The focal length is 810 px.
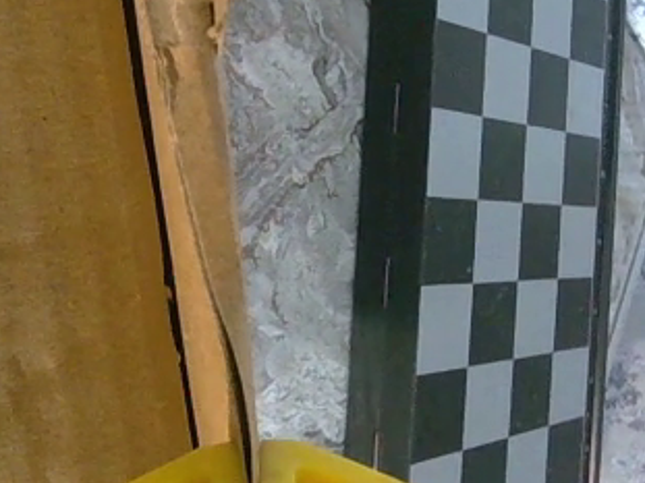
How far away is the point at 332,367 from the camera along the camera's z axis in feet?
1.279

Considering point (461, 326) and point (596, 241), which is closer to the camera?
point (461, 326)

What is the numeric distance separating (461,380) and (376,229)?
3.24 inches

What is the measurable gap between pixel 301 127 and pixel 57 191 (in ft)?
0.893

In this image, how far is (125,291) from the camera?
0.330 feet

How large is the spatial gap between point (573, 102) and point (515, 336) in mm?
132

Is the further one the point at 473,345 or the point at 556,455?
the point at 556,455

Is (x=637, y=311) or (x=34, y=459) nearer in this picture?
(x=34, y=459)

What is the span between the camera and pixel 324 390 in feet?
1.268

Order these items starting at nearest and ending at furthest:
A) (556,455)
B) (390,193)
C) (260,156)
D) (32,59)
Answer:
1. (32,59)
2. (260,156)
3. (390,193)
4. (556,455)

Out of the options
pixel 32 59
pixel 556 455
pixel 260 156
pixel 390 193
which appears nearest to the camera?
pixel 32 59

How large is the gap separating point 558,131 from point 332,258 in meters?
0.150

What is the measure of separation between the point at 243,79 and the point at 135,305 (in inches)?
9.67

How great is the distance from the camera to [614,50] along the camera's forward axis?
1.578 ft

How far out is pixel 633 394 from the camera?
66.9 cm

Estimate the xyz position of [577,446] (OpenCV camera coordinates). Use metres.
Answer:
(0.143, 0.115, 0.482)

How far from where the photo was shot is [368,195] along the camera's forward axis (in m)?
0.388

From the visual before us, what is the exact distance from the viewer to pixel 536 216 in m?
0.432

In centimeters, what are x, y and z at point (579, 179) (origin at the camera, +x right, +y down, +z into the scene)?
(14.1, -3.5, 46.2)

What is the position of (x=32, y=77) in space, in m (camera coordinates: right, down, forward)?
(-0.034, -0.019, 0.090)

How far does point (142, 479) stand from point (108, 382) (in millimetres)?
22

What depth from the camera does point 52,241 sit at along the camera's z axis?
0.095 meters

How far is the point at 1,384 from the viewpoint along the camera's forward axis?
9.4 cm
